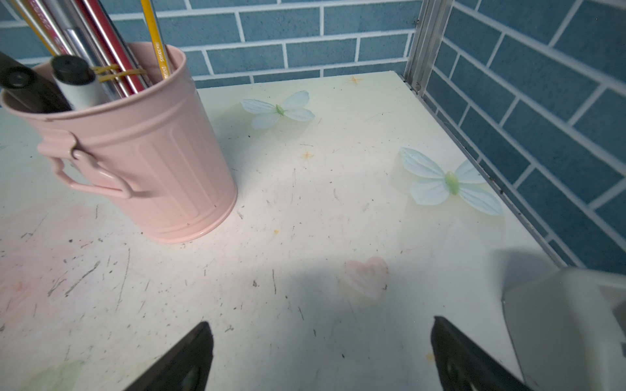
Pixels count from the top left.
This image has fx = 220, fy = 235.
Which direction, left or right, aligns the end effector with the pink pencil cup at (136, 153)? Confirmed: left.
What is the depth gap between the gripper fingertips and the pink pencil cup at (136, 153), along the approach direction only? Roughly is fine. 7 cm forward.
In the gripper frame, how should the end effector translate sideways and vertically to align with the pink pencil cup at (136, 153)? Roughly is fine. Move the gripper 11 cm left and 5 cm up.
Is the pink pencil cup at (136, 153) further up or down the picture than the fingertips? The pink pencil cup at (136, 153) is further up in the picture.
